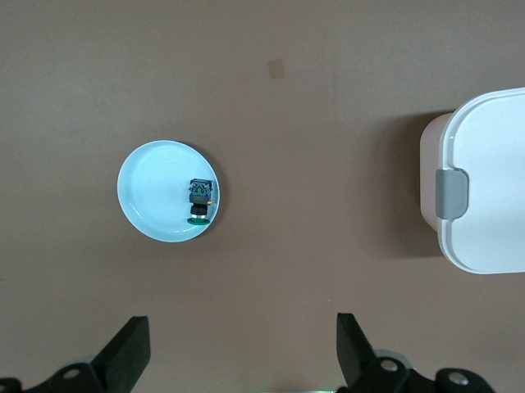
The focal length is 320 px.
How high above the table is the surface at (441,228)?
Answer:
14.7 cm.
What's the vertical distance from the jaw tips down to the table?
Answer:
41.3 cm.
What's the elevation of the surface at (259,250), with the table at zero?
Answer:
0.0 cm.
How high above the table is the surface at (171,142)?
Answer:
2.0 cm.
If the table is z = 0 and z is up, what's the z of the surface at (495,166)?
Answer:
15.3 cm.
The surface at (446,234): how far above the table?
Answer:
14.9 cm.
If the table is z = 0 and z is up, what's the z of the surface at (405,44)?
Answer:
0.0 cm.
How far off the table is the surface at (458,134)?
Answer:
15.2 cm.
